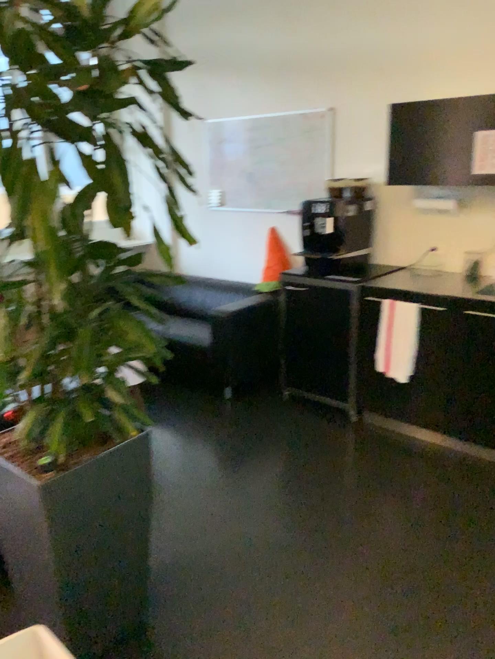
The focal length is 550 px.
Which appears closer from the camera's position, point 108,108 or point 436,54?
point 108,108

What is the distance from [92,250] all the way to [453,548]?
1.89 m

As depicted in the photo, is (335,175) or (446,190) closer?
(446,190)

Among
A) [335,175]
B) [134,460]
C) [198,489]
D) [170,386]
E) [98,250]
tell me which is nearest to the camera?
[98,250]

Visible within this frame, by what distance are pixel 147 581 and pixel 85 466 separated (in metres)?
0.75

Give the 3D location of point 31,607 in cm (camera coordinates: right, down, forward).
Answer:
(-68, 90, 173)

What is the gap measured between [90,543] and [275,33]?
3.28m

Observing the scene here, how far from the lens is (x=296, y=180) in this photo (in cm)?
394

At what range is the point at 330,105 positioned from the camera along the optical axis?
144 inches

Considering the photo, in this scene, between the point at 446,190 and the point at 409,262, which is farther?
the point at 409,262

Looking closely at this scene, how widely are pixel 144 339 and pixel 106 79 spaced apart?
71 centimetres

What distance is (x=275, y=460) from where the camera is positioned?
302cm

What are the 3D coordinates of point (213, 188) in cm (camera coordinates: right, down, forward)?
(-26, -109, 441)

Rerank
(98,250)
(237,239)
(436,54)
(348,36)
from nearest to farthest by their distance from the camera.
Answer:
(98,250) → (436,54) → (348,36) → (237,239)

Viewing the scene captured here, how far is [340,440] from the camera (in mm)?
3225

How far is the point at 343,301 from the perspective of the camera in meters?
3.25

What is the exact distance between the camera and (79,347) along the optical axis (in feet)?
5.21

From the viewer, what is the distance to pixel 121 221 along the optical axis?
1411mm

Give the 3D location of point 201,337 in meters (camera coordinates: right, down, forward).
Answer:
(-0.31, 0.10, 3.69)

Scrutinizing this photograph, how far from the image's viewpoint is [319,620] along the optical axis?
6.38ft

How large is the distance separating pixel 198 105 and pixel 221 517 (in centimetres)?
323

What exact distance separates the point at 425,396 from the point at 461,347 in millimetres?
360

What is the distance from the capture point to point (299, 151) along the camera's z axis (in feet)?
12.7
